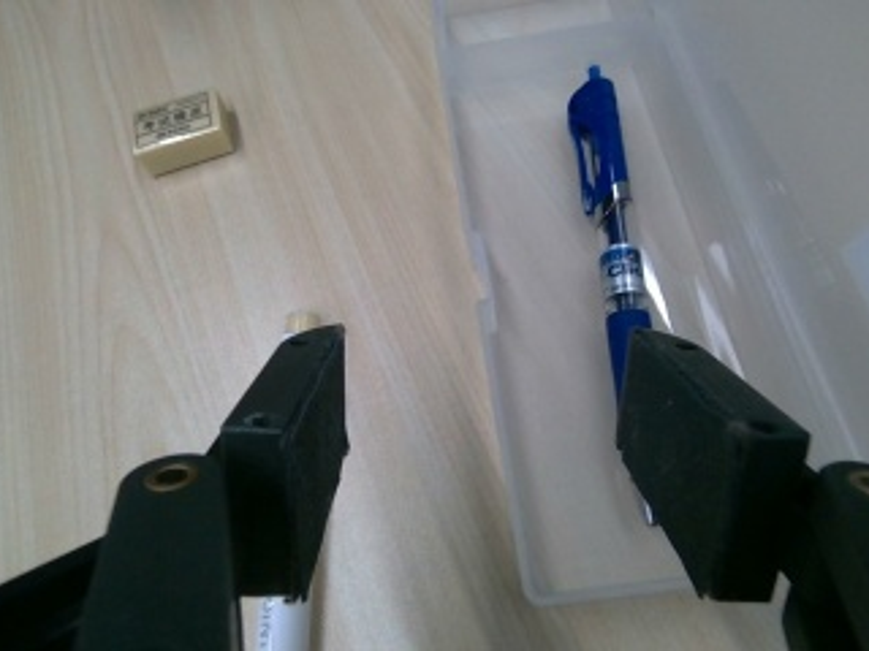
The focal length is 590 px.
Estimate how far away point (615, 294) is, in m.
0.161
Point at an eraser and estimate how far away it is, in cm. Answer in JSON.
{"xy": [183, 131], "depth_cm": 20.4}
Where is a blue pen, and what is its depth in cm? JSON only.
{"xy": [593, 109], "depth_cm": 18.9}
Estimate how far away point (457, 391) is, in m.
0.166
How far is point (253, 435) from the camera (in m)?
0.068
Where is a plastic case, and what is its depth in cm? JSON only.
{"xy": [813, 123], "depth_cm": 19.1}
